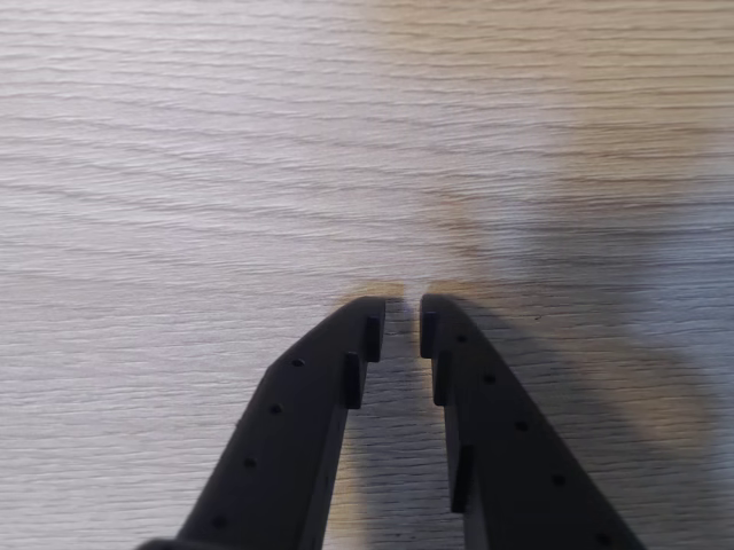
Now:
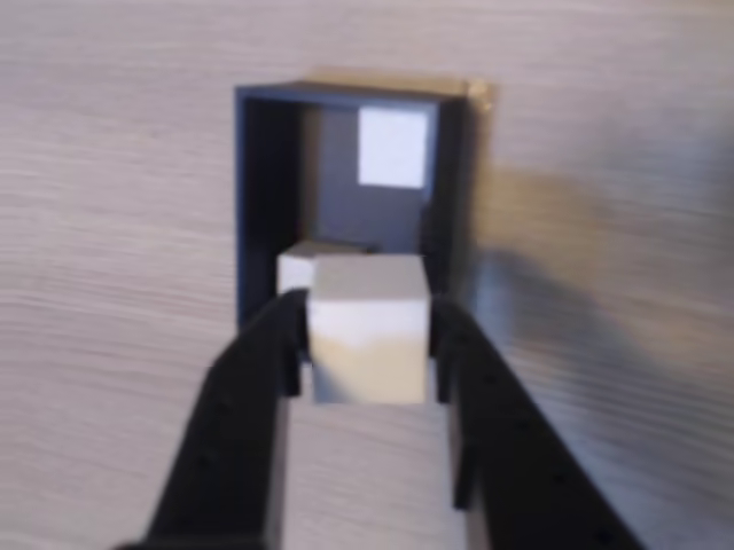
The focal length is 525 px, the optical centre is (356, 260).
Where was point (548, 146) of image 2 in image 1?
out of view
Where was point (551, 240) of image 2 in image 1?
out of view
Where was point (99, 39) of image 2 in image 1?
out of view
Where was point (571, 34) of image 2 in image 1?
out of view
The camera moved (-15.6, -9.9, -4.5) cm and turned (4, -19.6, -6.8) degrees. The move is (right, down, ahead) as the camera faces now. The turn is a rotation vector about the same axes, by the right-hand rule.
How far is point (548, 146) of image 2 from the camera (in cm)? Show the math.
In image 1: out of view, so can't triangulate
Estimated depth: about 16.1 cm
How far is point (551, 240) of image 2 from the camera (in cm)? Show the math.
In image 1: out of view, so can't triangulate
Estimated depth: about 16.7 cm
